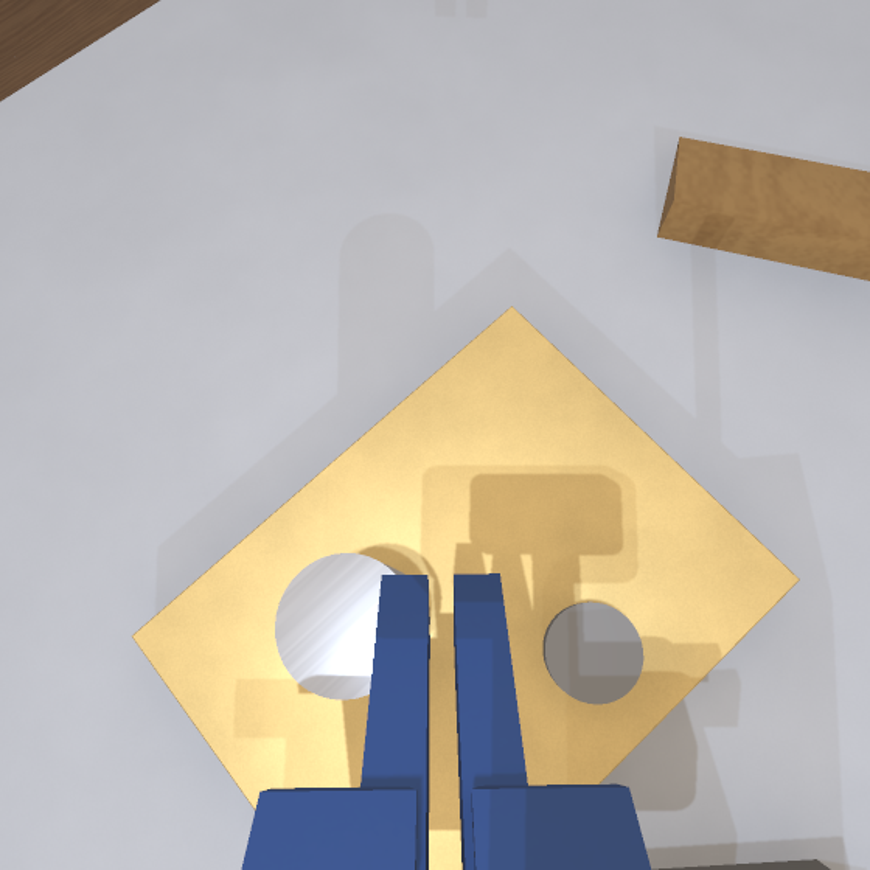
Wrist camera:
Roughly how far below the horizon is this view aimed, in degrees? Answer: 74
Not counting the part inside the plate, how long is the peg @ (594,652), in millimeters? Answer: 8
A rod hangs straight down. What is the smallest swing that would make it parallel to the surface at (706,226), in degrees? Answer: 0
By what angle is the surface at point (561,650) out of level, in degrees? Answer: 0
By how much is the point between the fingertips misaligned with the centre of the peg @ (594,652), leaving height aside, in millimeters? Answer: 44
